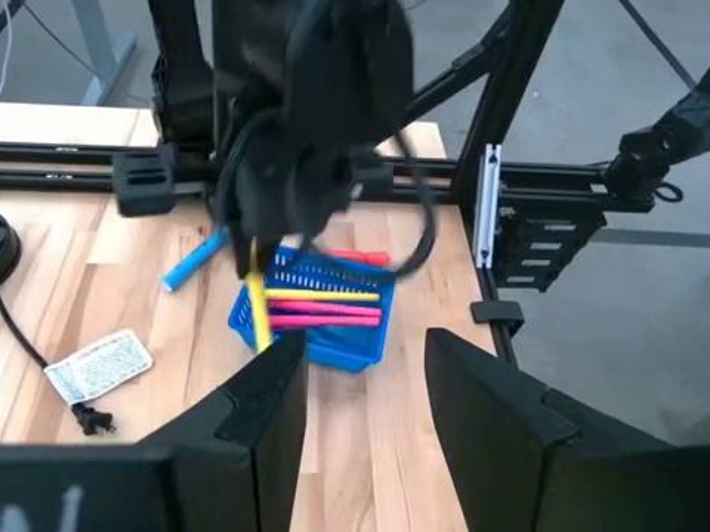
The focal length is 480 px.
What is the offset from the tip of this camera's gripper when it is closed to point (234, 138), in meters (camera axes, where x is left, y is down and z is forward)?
(0.072, -0.093, 0.159)

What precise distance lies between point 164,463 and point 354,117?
0.21m

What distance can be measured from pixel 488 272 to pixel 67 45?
252.5cm

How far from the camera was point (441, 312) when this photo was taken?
0.57 m

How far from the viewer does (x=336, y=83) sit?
0.678ft

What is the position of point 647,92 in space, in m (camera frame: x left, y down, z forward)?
(-1.580, -0.943, 2.683)

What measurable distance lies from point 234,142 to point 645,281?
1895 mm

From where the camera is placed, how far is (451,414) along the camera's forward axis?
0.295ft

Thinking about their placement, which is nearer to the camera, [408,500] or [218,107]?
[218,107]

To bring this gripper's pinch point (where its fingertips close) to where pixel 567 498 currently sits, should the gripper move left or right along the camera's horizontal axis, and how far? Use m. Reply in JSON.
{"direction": "right", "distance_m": 0.021}

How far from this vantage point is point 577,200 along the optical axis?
2.259ft

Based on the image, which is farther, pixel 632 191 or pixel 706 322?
pixel 706 322

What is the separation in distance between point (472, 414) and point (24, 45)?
2921 mm

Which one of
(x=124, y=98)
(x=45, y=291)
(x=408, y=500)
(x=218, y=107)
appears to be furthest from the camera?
(x=124, y=98)

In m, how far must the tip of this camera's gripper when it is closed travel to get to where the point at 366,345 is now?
0.40

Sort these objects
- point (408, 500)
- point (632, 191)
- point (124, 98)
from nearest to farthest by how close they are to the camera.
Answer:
point (408, 500)
point (632, 191)
point (124, 98)

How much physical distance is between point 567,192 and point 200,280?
51.8 centimetres

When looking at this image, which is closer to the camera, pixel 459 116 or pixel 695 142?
pixel 695 142

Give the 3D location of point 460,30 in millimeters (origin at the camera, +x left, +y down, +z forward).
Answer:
(-612, -1378, 2834)

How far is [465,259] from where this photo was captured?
2.050 feet

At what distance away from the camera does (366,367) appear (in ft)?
1.69

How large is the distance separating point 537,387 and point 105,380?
485 millimetres

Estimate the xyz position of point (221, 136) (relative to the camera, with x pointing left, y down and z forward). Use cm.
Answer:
(8.3, -8.0, 29.1)

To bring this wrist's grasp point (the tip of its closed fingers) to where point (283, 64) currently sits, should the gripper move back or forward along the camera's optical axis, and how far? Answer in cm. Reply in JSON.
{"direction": "forward", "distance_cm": 9.2}

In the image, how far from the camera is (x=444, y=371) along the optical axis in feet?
0.31

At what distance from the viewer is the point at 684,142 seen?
23.26 inches

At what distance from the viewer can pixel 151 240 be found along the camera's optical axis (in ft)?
1.91
